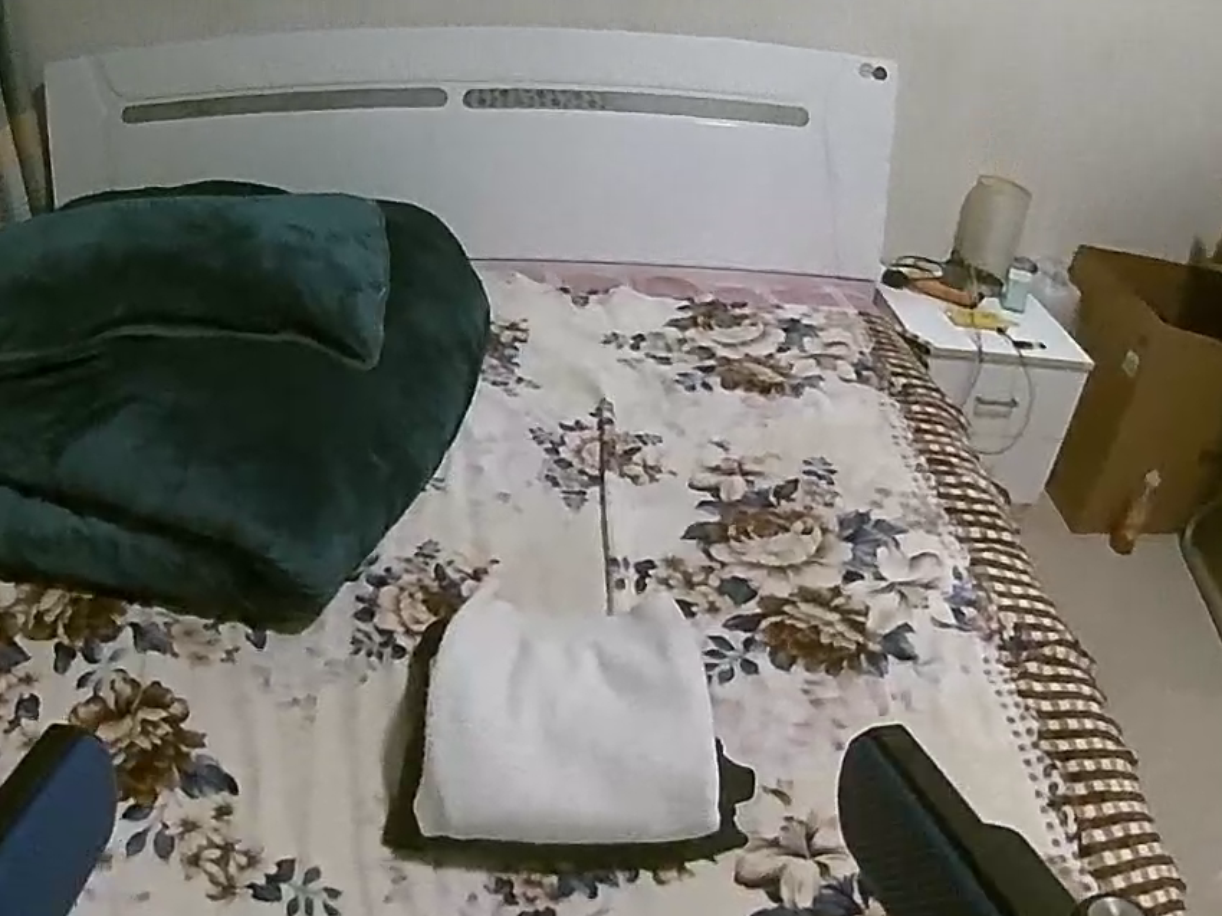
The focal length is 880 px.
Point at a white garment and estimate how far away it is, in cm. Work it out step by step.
Position in the image: (565, 726)
Endpoints: (425, 711), (711, 723)
Size in the image = √((711 - 425)² + (723 - 711)²) = 286 px
Real size ≈ 23.3 cm
Depth = focal length · real size / size in the image = 880 · 23.3 / 286 = 71.7 cm
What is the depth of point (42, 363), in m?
1.02
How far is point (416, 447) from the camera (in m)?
1.11
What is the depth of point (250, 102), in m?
1.56
